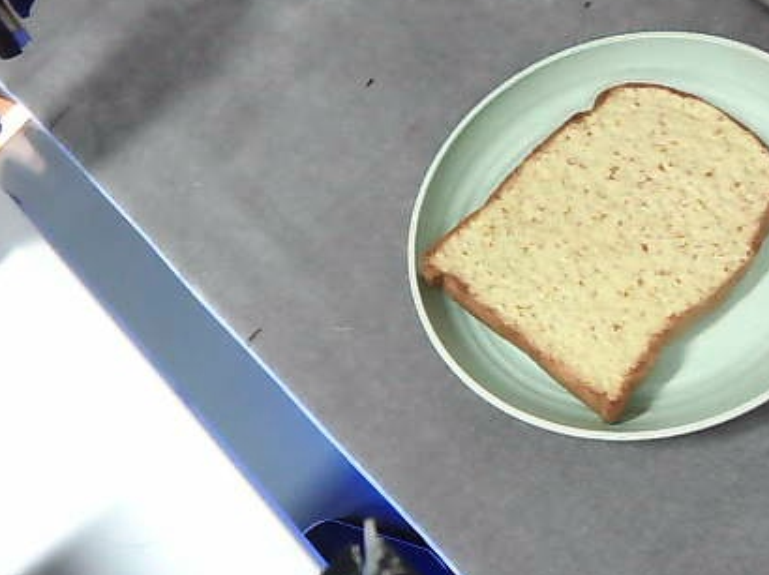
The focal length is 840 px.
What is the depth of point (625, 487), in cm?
36.8
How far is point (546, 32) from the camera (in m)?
0.447
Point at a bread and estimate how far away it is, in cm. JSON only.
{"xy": [623, 229], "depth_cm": 38.5}
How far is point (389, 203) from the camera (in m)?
0.448
